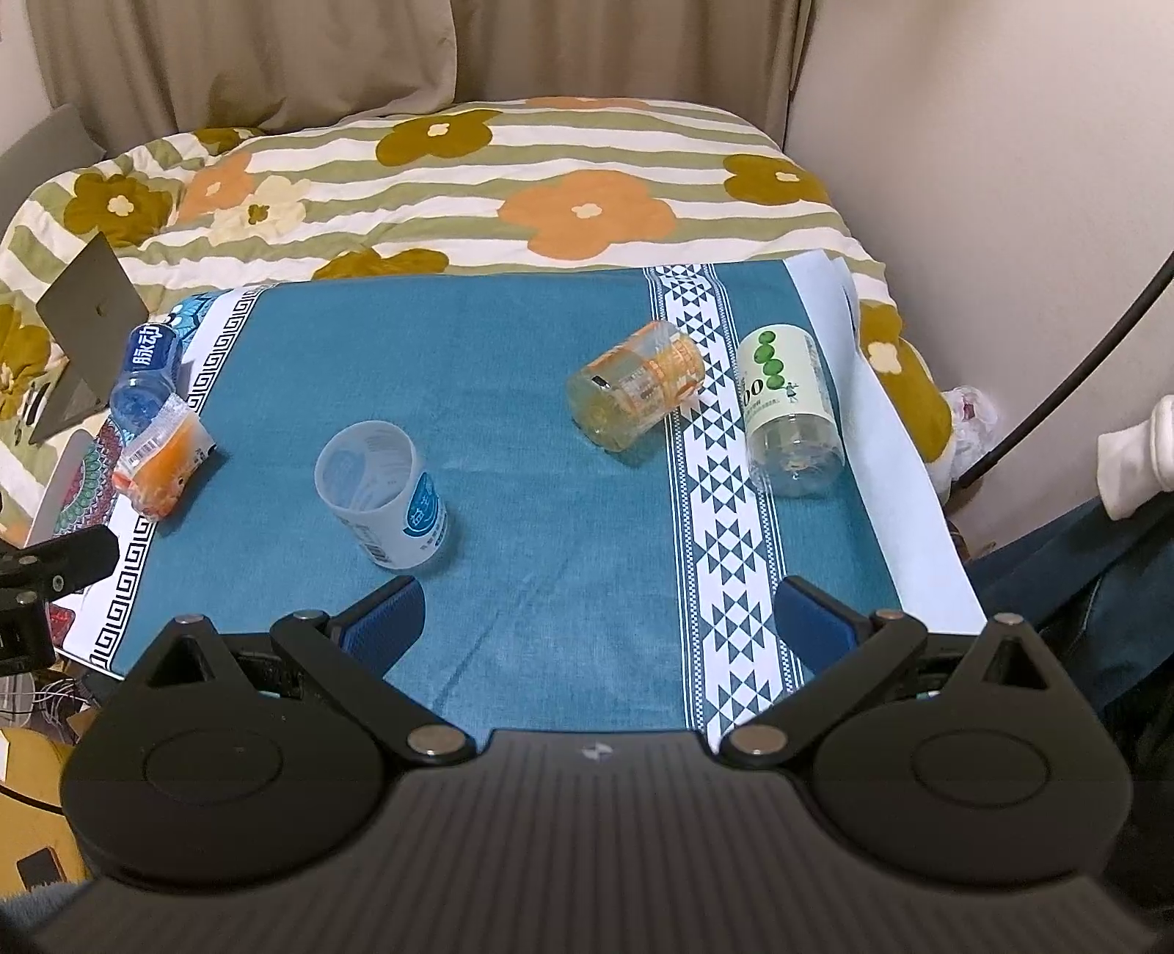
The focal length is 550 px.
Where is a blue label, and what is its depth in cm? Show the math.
Location: (422, 511)
Opposite edges: (416, 537), (430, 479)
Apparent size = √((430 - 416)² + (537 - 479)²) = 60 px
True size ≈ 3.3 cm
Distance = focal length · true size / apparent size = 550 · 3.3 / 60 = 30.2 cm
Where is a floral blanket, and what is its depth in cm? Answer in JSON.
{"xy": [548, 183], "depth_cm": 89.8}
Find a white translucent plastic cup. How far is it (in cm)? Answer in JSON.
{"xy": [373, 481], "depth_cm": 29.8}
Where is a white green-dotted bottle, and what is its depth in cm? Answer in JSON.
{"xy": [792, 439], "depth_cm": 32.4}
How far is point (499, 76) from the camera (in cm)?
119.3
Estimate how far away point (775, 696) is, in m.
0.279
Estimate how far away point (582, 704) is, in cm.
27.7
